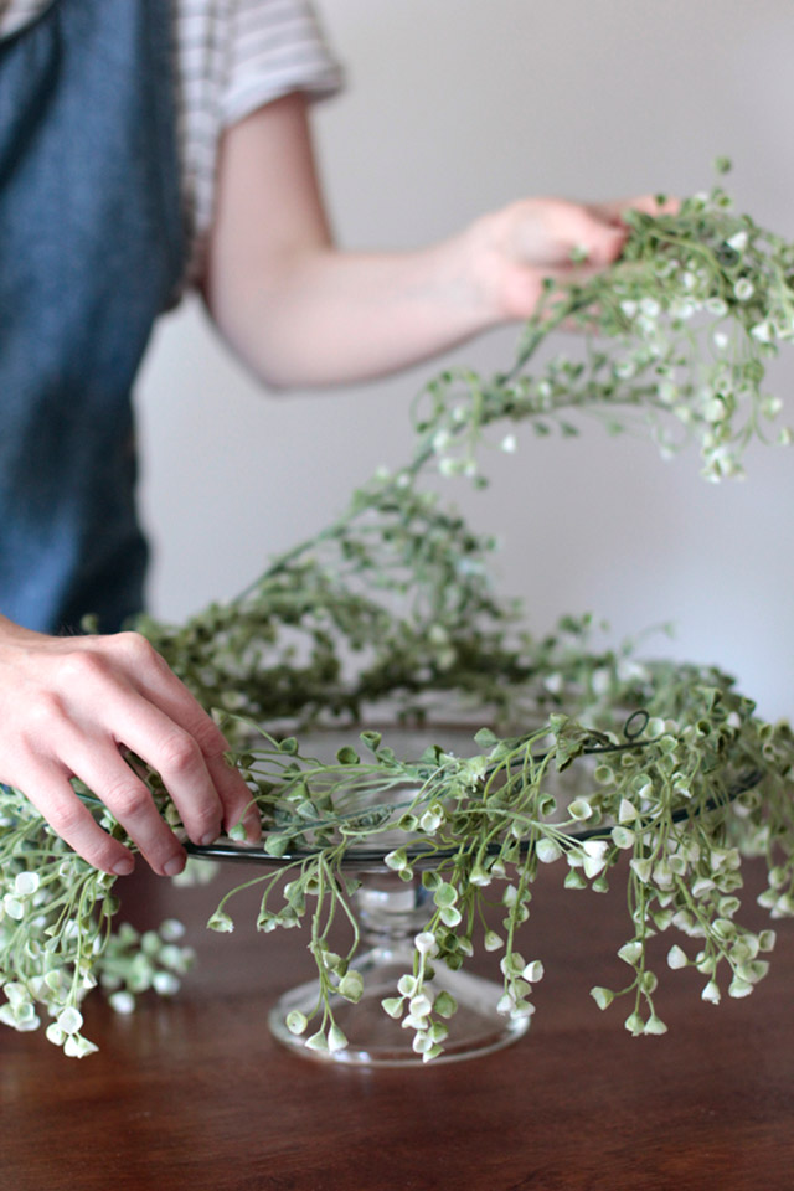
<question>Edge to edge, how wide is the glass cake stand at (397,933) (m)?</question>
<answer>0.252 m</answer>
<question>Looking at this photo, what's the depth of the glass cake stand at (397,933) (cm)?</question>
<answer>84.1 cm</answer>
